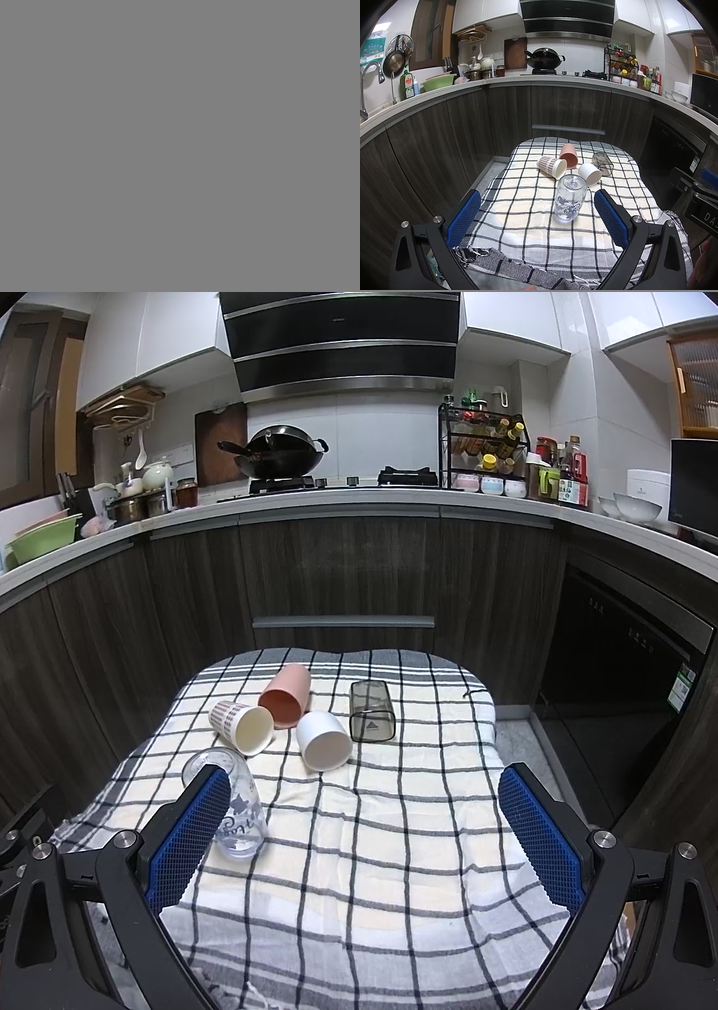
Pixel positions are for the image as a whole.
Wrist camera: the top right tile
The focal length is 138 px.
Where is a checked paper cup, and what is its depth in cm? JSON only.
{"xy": [552, 167], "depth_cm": 44.9}
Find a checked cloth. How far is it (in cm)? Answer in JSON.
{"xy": [517, 201], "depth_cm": 38.8}
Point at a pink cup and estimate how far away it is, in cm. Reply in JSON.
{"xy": [568, 155], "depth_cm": 50.4}
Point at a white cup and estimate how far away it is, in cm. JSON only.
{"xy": [590, 174], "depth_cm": 40.6}
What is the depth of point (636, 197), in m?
0.369
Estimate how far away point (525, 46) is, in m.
1.180
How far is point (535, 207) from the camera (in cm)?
36.7
